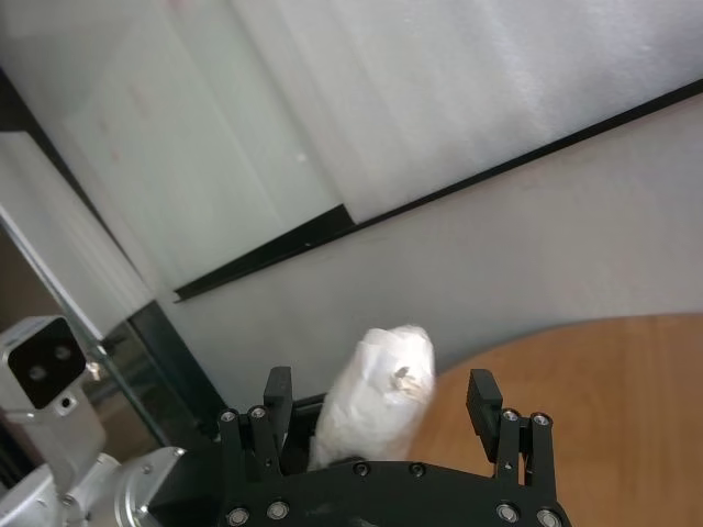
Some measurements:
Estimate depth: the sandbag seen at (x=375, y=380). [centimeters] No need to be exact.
19 centimeters
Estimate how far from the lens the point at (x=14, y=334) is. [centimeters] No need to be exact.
24 centimeters
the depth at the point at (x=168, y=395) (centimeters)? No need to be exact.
240 centimeters
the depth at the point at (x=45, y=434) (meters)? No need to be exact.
0.25 meters
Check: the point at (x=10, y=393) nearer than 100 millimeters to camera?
No
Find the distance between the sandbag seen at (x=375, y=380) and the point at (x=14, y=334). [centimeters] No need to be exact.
21 centimeters
